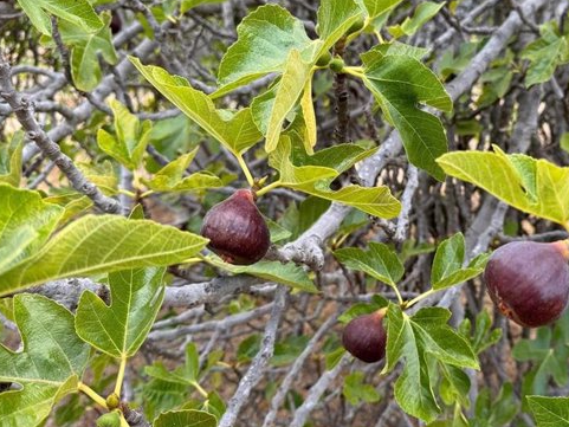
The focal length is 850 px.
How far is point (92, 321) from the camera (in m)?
0.459
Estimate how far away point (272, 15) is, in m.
0.492
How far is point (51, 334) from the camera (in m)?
0.457
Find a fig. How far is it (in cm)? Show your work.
Position in the image: (530, 282)
Edge pixels: (490, 258), (567, 303)
Size in pixels = √((567 − 490)² + (303 − 258)²) = 89 px
True size ≈ 4.5 cm
Depth = focal length × true size ÷ size in pixels = 850 × 4.5 ÷ 89 = 43.0 cm
